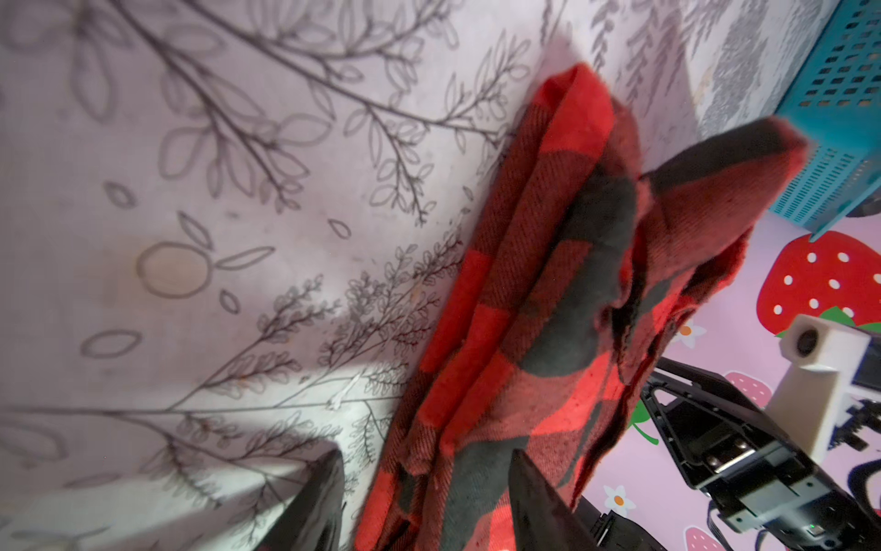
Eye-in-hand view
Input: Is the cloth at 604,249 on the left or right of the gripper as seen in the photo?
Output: Relative to my fingers, the cloth at 604,249 is on my right.
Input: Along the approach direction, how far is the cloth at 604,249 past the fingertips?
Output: The fingertips would draw level with the cloth at 604,249 after a forward move of 0.9 centimeters.
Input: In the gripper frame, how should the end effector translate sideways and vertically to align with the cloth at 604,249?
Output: The alignment correction needed for the cloth at 604,249 in the end effector's frame is 4.4 centimeters to the right and 6.2 centimeters up.
